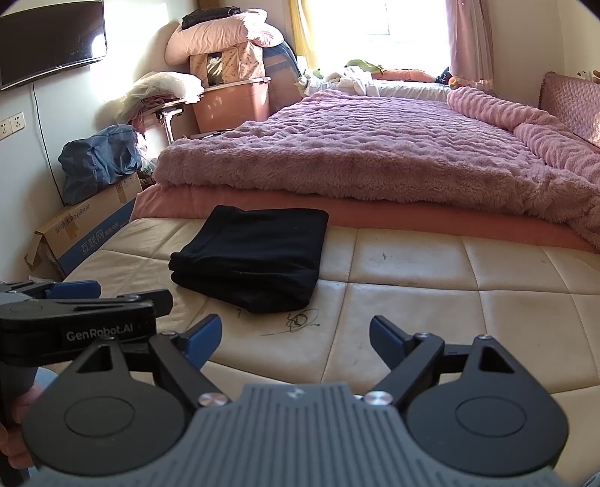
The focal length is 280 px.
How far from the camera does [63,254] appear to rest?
929 millimetres

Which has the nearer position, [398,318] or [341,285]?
[398,318]

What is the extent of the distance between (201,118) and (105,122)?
799 millimetres

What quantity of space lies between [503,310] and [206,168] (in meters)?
0.68

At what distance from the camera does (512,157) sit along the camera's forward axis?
2.116ft

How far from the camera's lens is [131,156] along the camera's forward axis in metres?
1.29

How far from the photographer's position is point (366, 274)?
40.3cm

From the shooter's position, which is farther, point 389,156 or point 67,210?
point 67,210

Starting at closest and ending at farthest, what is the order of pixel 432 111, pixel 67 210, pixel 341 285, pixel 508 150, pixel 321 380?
1. pixel 321 380
2. pixel 341 285
3. pixel 508 150
4. pixel 67 210
5. pixel 432 111

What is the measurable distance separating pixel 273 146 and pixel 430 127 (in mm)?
703

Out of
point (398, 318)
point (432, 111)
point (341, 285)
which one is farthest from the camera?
point (432, 111)

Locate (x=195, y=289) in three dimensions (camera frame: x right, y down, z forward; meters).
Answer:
(-0.156, 0.058, 0.404)

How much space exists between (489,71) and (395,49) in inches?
33.11

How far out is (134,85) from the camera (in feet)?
4.08

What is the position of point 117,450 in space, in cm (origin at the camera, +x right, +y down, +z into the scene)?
(-3.4, 3.8, 3.4)

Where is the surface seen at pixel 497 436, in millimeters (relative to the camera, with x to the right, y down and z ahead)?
(41, 38, 36)

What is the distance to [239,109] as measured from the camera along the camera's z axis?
1795mm

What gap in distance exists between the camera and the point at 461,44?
1.39 metres

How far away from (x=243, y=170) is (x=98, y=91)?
140.6cm

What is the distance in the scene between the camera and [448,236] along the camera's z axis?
45.2 centimetres

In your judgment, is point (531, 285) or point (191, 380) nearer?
point (191, 380)

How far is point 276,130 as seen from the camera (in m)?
0.97

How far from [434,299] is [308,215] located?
28.5 centimetres
